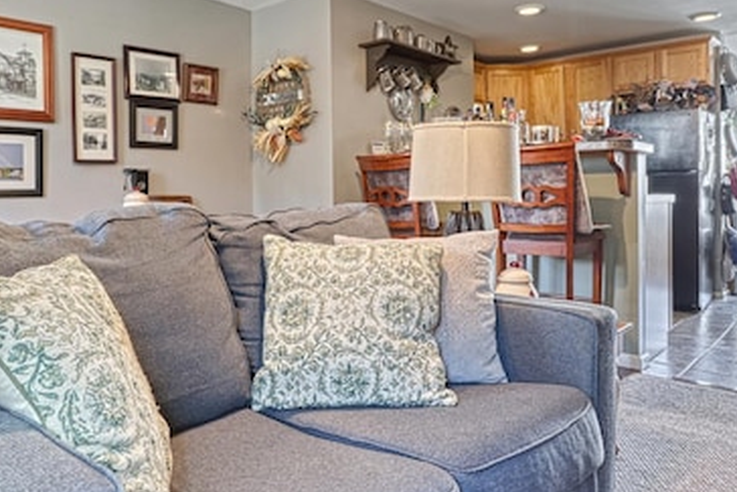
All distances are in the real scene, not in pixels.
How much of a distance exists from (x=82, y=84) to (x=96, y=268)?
2.48 m

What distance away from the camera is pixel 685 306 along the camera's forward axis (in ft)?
17.3

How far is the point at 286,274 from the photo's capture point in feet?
5.38

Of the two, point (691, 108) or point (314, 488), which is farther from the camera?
point (691, 108)

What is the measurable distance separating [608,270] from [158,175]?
2786mm

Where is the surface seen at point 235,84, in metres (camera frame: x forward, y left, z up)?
(4.28, 0.94, 1.15)

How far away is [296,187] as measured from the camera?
4241mm

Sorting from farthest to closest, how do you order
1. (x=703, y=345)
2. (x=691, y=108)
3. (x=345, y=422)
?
(x=691, y=108) → (x=703, y=345) → (x=345, y=422)

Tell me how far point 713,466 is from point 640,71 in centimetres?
413

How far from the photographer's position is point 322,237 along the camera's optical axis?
1.91 meters

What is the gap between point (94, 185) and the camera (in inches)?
139

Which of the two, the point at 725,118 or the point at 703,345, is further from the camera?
the point at 725,118

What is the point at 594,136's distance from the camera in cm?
390

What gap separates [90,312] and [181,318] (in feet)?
1.29

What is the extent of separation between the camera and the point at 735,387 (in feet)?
10.7

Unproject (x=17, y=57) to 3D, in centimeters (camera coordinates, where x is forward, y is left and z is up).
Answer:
(311, 185, 99)

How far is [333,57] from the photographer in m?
3.99

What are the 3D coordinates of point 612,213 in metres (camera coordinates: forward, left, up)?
(3.67, -1.40, 0.20)

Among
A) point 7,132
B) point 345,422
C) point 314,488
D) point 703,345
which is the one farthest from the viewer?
point 703,345

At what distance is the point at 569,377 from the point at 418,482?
2.31ft

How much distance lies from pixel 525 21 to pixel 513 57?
1257 mm

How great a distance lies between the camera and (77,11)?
11.0 feet
